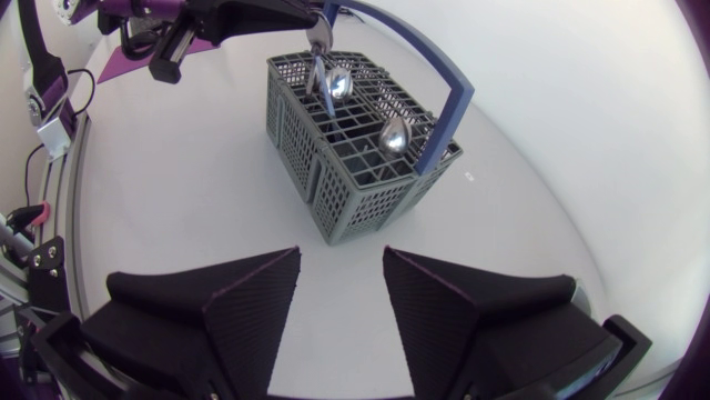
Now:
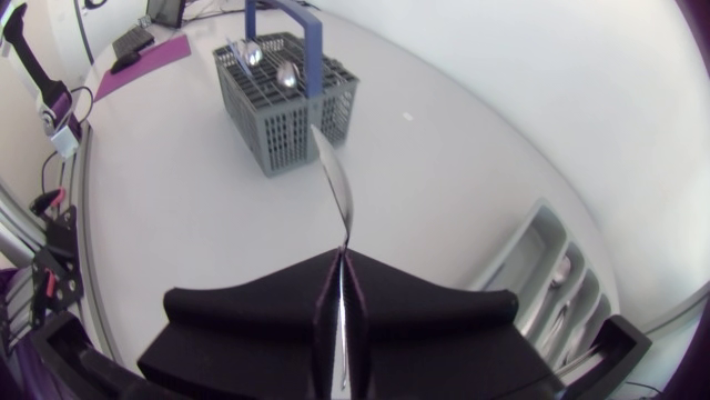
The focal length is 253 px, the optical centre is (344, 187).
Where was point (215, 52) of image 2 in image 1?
[272, 61]
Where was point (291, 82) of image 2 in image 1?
[397, 145]
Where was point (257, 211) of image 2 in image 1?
[319, 292]
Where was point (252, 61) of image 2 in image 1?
[334, 92]
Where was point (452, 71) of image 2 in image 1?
[502, 124]
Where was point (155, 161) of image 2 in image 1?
[172, 192]
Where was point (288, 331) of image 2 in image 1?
on the gripper
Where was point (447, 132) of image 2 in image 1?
[503, 200]
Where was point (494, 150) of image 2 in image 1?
[538, 222]
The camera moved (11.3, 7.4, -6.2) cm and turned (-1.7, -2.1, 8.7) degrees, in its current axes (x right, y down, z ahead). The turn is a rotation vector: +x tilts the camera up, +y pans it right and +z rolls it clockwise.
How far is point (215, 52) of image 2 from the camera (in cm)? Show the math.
In image 1: (272, 61)
Lens distortion: too large to triangulate
Depth ≈ 33.0 cm
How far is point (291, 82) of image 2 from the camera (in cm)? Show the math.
In image 1: (397, 145)
Lens distortion: too large to triangulate
Depth ≈ 27.4 cm
